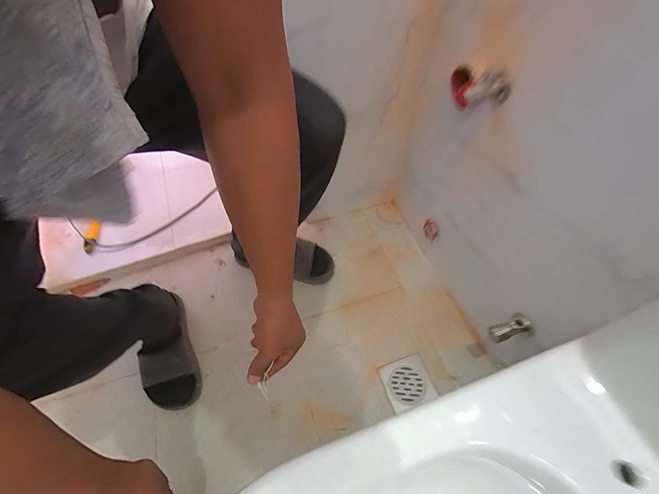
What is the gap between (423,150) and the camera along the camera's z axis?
2.313 feet

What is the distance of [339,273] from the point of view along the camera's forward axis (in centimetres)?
80.2

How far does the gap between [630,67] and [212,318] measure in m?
0.795

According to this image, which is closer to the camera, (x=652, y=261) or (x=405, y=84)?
(x=652, y=261)

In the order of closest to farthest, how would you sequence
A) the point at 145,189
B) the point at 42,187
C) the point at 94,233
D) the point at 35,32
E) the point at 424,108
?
the point at 35,32 → the point at 42,187 → the point at 424,108 → the point at 94,233 → the point at 145,189

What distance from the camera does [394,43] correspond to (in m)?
0.606

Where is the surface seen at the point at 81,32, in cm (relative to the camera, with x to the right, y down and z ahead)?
(-11.1, -9.6, 14.1)

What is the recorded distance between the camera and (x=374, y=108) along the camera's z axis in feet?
2.393

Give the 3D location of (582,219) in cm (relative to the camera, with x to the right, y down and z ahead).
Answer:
(31.9, -3.5, 39.5)

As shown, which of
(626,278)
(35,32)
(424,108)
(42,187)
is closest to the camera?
(35,32)

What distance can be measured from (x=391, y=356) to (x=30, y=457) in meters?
0.588

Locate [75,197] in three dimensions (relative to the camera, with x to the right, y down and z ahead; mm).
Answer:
(-151, -29, 186)

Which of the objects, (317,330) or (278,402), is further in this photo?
(317,330)

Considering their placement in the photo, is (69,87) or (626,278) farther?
(626,278)

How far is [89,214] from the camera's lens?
7.59 inches

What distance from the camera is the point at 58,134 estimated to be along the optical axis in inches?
5.75

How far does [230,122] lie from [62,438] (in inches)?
13.34

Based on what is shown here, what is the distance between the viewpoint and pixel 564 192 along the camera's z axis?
40.5 centimetres

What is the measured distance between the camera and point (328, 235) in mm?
883

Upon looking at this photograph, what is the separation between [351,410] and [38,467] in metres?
0.490

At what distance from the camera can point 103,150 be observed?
156 mm

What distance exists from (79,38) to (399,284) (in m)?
0.742

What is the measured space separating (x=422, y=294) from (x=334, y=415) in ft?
1.146
